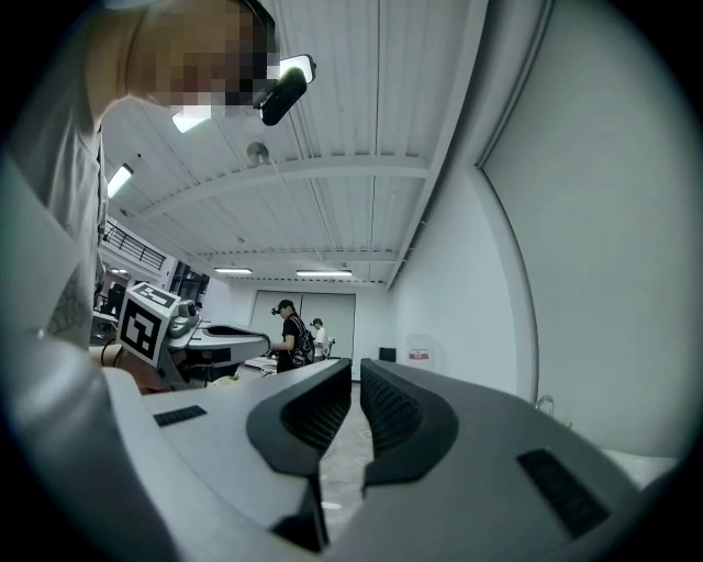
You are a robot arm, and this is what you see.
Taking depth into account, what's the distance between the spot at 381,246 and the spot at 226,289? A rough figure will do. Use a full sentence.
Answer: The distance from the spot at 381,246 to the spot at 226,289 is 4.6 meters.
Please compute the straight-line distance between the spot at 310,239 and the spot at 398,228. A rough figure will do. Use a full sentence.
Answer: Between the spot at 310,239 and the spot at 398,228, the distance is 1.5 meters.
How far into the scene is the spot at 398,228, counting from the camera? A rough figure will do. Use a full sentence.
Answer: Relative to the camera, the spot at 398,228 sits at a depth of 2.5 meters.
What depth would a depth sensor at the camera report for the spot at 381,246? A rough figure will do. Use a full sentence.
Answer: Looking through the camera, the spot at 381,246 is about 3.1 meters away.
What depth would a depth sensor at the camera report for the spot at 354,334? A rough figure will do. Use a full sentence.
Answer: Seen from the camera, the spot at 354,334 lies at a depth of 4.0 meters.
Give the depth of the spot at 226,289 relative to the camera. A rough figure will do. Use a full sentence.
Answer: The distance from the camera to the spot at 226,289 is 4.3 meters.
